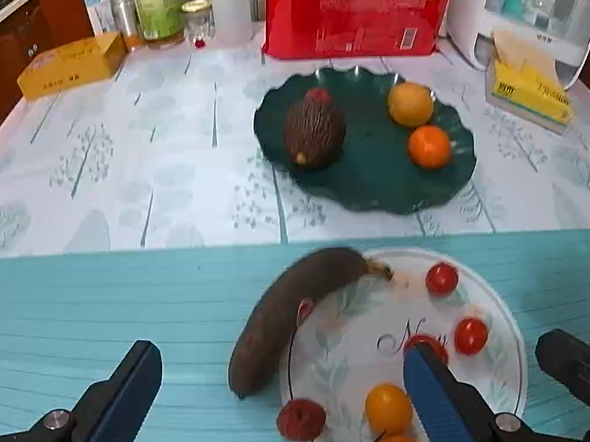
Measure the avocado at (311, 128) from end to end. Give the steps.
Actual size ≈ 6.4 cm
Opposite edges: (293, 105), (334, 159)
Size in the image = √((334 - 293)² + (159 - 105)²) = 68 px
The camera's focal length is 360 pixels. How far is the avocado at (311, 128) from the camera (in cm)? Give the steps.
Depth = focal length × actual size / size in the image = 360 × 6.4 / 68 = 33.9 cm
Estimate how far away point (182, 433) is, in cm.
22.5
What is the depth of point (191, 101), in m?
0.434
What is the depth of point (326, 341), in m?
0.262
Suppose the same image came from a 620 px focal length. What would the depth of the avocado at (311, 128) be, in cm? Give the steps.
Depth = focal length × actual size / size in the image = 620 × 6.4 / 68 = 58.4 cm
